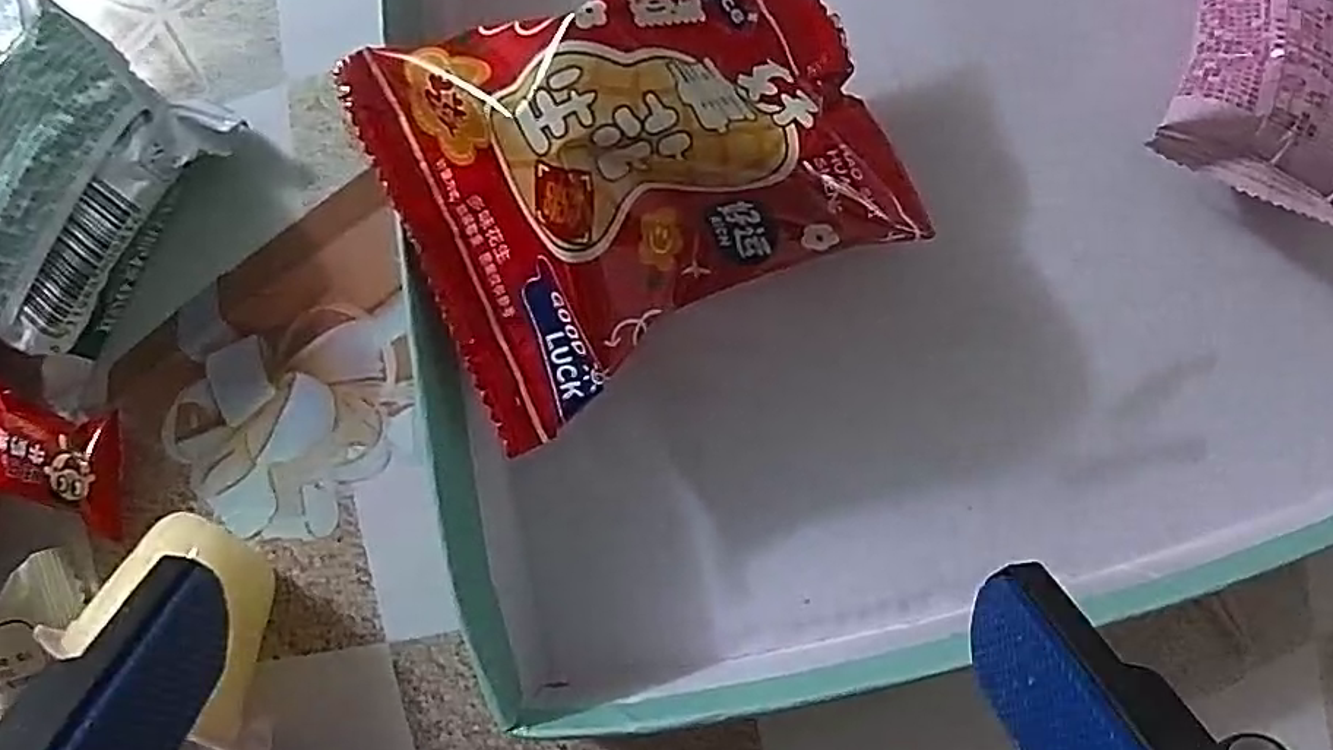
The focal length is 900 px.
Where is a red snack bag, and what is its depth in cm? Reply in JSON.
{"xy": [588, 171], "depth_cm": 13.7}
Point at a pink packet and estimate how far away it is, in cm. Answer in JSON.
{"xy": [1278, 91], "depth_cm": 14.0}
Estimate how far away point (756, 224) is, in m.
0.152
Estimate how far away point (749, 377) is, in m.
0.170
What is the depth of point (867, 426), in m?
0.167
